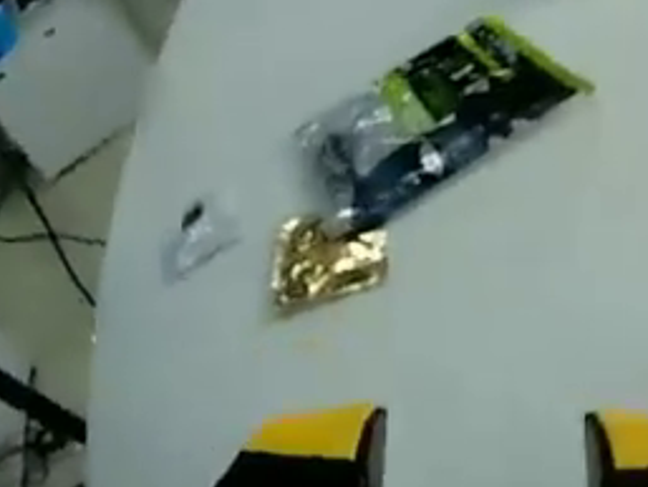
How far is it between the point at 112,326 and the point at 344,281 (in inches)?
7.08

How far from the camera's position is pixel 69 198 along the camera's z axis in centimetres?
260.4

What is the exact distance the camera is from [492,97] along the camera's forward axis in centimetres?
27.5

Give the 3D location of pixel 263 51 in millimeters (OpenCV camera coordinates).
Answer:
(-63, -174, 479)

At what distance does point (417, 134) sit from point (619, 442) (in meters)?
0.224

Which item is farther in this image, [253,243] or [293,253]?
[253,243]

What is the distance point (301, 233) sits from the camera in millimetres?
288

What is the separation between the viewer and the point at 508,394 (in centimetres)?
18.1

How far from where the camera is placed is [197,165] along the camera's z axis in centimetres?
40.2

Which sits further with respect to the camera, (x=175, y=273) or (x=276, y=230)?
(x=175, y=273)

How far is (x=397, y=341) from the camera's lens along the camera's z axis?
220 mm

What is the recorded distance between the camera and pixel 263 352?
256 mm

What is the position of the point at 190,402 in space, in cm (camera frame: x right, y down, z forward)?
(-7.2, 8.1, 26.2)

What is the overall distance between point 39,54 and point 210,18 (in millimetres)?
2237

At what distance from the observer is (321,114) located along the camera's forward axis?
0.350 meters

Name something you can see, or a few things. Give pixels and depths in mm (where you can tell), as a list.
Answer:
- crumpled clear wrapper [354,140]
- small gold foil packet [329,258]: 265 mm

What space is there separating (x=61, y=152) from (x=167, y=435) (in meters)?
2.898

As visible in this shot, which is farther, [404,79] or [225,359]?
[404,79]
